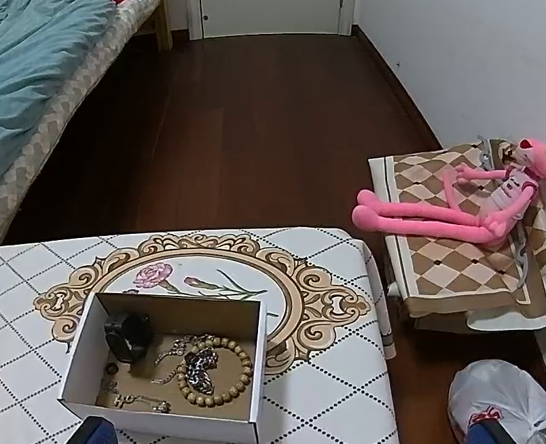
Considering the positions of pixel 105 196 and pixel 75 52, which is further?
pixel 105 196

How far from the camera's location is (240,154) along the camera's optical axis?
4.718ft

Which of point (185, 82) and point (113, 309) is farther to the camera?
point (185, 82)

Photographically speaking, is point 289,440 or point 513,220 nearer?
point 289,440

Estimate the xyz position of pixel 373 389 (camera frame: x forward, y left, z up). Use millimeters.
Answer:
(385, -100, -165)

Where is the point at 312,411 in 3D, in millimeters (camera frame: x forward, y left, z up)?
(371, -37, -181)

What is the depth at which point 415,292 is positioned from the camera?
0.76 meters

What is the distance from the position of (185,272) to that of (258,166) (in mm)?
918

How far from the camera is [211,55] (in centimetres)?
211.3

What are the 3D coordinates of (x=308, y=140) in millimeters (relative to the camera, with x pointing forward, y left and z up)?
(1492, -125, 296)

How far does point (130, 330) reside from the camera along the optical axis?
1.321ft

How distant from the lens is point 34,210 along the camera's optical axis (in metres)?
1.28

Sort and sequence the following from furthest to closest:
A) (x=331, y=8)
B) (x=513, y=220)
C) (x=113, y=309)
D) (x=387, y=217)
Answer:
(x=331, y=8) > (x=387, y=217) > (x=513, y=220) > (x=113, y=309)

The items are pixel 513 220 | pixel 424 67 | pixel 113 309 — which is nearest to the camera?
pixel 113 309

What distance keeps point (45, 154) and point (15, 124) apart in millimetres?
123

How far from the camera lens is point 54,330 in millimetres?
439

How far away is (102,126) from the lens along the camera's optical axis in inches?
64.06

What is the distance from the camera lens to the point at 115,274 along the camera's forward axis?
19.61 inches

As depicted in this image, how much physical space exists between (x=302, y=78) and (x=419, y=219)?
120.9 centimetres

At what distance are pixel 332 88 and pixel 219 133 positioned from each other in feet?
1.94

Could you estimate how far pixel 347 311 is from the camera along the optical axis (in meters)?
0.45

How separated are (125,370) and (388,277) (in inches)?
24.25

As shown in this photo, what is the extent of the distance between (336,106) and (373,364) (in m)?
1.43
